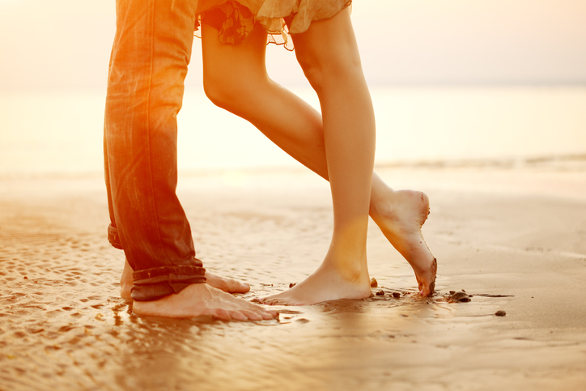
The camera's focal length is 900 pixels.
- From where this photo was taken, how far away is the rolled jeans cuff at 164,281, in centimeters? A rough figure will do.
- 165 cm
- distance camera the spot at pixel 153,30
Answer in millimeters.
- 1620 mm
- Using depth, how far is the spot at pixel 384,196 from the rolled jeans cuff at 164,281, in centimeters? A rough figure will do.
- 52 cm
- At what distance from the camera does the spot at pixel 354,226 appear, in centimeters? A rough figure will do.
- 179 cm
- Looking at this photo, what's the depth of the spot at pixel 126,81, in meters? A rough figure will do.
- 1.64 m
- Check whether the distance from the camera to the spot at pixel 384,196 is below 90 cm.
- no
